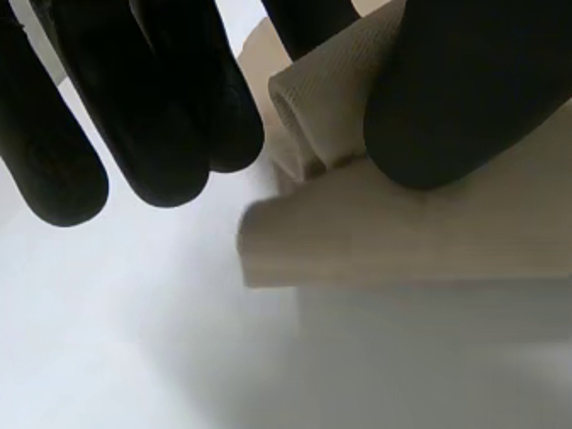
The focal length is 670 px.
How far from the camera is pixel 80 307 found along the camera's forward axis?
30.3 cm

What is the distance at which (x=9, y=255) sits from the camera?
406 millimetres

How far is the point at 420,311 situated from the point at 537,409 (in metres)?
0.044

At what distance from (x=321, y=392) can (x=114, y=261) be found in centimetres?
15.4

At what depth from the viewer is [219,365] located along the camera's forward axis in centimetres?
22.2

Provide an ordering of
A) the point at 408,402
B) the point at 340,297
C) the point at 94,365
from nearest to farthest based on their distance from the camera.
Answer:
the point at 408,402
the point at 340,297
the point at 94,365

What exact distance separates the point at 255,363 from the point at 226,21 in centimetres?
27.5

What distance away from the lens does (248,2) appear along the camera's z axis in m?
0.421

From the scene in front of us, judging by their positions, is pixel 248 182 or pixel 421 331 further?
pixel 248 182

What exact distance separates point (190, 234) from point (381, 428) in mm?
139

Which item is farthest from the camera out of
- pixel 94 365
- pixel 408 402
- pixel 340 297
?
pixel 94 365

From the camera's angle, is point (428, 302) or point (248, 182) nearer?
point (428, 302)

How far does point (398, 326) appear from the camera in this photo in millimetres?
190

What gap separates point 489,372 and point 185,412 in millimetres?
100

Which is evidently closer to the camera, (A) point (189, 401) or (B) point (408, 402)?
(B) point (408, 402)

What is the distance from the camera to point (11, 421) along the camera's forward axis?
0.277 m

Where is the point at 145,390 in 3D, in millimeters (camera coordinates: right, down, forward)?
(-51, 64, 237)

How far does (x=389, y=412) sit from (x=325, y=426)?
0.019m

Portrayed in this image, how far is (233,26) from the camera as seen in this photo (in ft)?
1.354

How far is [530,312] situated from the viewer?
17.2 centimetres

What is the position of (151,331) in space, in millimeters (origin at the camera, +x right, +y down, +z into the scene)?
(-53, 46, 258)

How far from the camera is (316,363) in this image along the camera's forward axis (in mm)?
198

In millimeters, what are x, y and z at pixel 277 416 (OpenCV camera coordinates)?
(-3, 59, 194)
